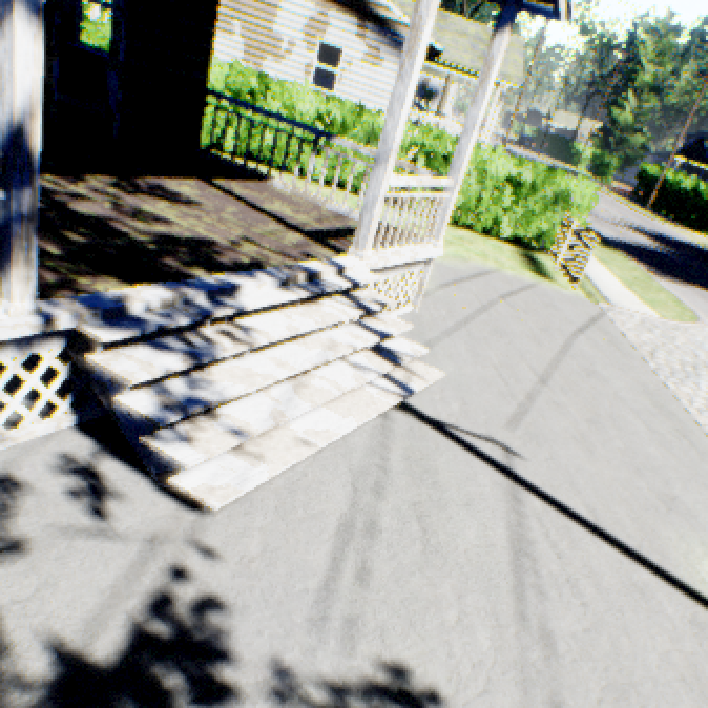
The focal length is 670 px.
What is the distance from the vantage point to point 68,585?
3.95 m

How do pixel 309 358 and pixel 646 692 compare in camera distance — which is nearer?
pixel 646 692

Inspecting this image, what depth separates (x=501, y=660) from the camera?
4.28m

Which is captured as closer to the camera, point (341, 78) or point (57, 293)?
point (57, 293)

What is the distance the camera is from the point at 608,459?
802 centimetres

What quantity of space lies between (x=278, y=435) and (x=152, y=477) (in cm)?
121

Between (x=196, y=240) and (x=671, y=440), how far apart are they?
6.78 m

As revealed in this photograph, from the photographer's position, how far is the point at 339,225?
431 inches

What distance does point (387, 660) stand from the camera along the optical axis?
402cm

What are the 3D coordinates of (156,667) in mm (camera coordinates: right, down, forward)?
(-1114, 1758, 3539)

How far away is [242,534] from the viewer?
15.9 feet

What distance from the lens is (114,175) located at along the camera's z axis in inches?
383

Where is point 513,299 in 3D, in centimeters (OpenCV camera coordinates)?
(334, -103, 1443)

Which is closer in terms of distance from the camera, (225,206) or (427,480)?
(427,480)

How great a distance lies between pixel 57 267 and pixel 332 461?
2871 millimetres

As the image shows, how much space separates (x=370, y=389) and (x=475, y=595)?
308 centimetres

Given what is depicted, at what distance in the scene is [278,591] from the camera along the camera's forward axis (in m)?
4.37

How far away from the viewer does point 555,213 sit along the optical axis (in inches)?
799

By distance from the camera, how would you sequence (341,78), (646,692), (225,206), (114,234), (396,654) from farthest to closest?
(341,78) → (225,206) → (114,234) → (646,692) → (396,654)

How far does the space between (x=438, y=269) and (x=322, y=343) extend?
8.14 metres

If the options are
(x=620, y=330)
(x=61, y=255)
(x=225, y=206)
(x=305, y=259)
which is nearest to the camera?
(x=61, y=255)

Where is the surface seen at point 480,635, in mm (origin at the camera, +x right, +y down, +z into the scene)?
(896, 1997, 4467)

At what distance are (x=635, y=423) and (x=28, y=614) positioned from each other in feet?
27.2
